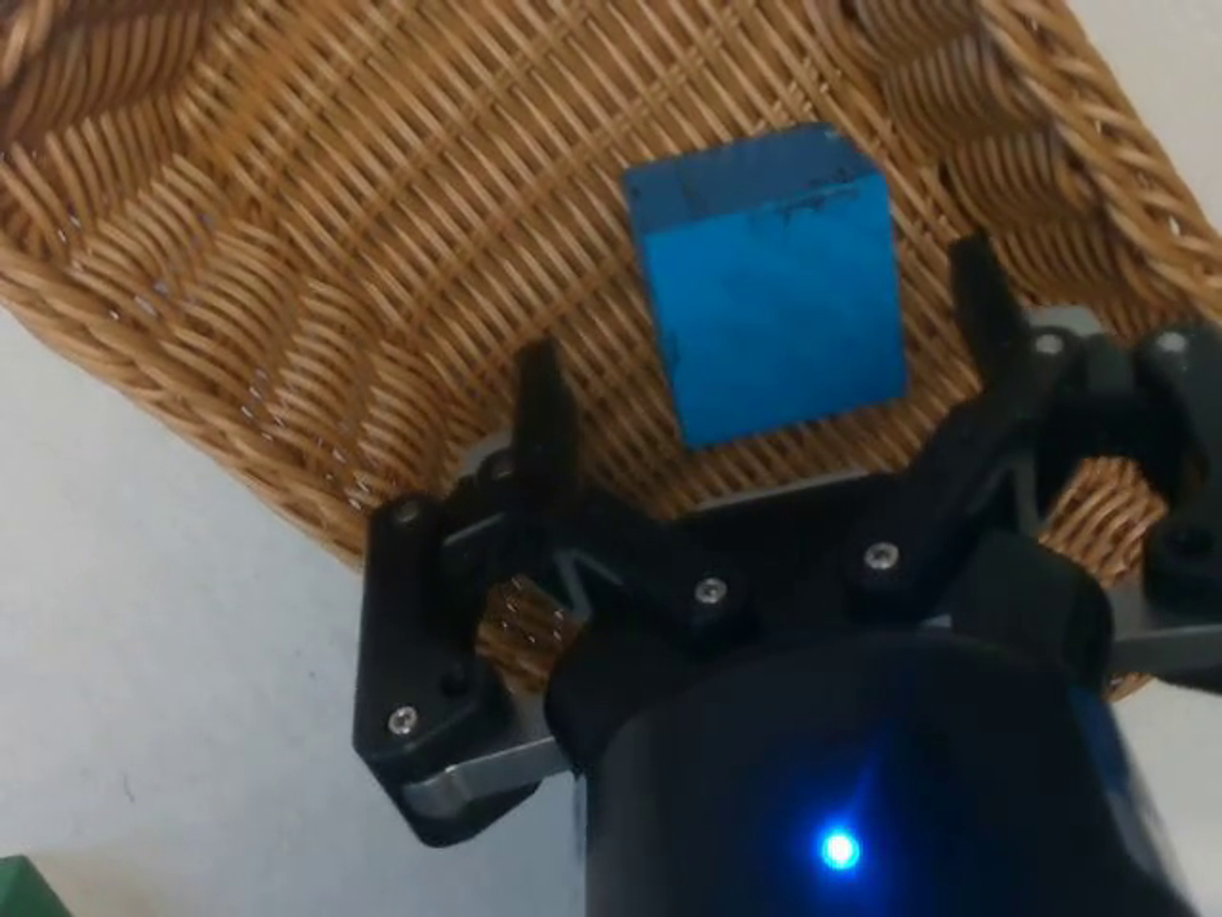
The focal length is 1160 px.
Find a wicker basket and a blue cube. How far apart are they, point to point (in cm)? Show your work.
Wicker basket: pixel (294, 218), depth ≈ 28.0 cm
Blue cube: pixel (766, 247), depth ≈ 22.8 cm
Offset across the image ≈ 10.8 cm
Depth offset = 28.0 − 22.8 = 5.2 cm
Distance = √(offset across the image² + depth offset²) = √(10.8² + 5.2²) = 12.0 cm
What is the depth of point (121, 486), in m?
0.331
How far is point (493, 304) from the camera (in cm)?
29.4
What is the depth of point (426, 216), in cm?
28.2
